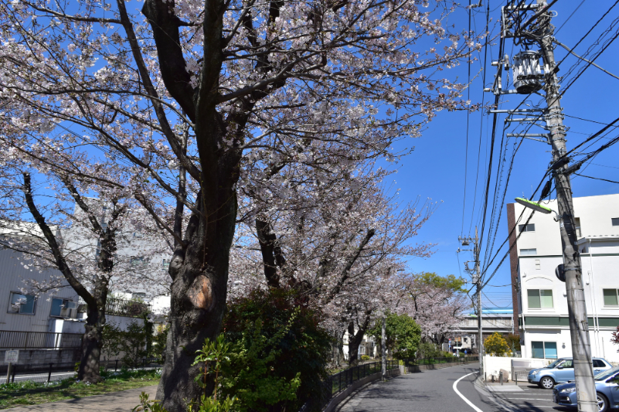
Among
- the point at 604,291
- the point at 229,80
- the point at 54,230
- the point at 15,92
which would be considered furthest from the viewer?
the point at 604,291

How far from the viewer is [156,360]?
24062 millimetres

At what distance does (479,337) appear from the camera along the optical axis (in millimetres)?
29531

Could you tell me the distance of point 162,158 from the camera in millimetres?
8562

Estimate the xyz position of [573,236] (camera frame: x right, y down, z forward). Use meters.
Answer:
(6.26, 0.73, 10.22)

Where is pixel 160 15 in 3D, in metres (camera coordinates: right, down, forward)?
(-2.00, -2.56, 5.77)

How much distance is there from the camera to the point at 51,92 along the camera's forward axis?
212 inches

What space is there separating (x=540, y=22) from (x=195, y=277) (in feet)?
37.1

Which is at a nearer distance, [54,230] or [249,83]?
[249,83]

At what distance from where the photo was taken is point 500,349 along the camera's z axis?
3070 centimetres

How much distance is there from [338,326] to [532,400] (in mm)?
9672

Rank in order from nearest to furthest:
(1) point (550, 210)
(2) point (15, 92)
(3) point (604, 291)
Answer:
(2) point (15, 92) < (1) point (550, 210) < (3) point (604, 291)

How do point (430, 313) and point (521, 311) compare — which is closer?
point (521, 311)

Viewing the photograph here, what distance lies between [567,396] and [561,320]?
1747 centimetres

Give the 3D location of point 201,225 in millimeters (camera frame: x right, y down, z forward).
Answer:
(-1381, 247, 5488)

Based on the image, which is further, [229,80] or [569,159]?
[569,159]

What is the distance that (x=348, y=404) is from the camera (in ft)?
47.3

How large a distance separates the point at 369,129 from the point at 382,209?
380 inches

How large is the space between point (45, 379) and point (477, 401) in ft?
55.3

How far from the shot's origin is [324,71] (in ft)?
17.9

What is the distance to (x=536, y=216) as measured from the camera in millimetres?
43000

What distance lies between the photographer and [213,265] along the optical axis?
5.44 metres

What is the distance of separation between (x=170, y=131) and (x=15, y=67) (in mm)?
2752
